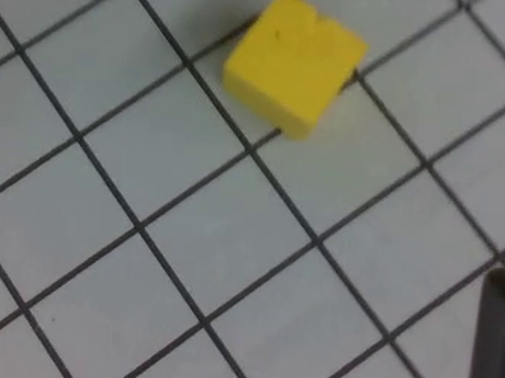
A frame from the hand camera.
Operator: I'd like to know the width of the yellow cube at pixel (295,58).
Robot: approx. 3.6 cm
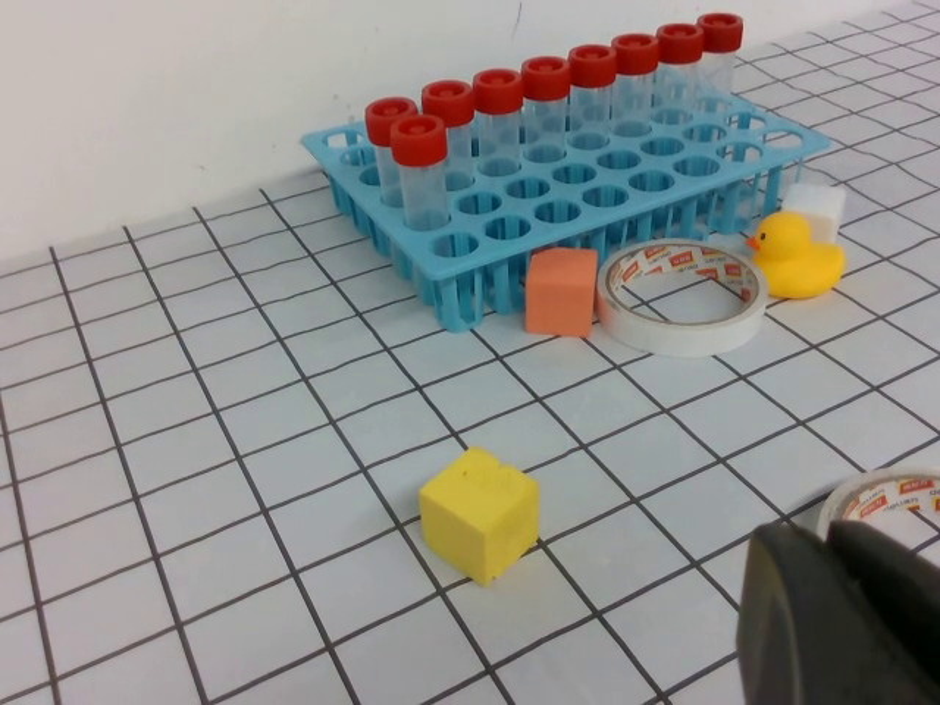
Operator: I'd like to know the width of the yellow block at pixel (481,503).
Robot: approx. 4.9 cm
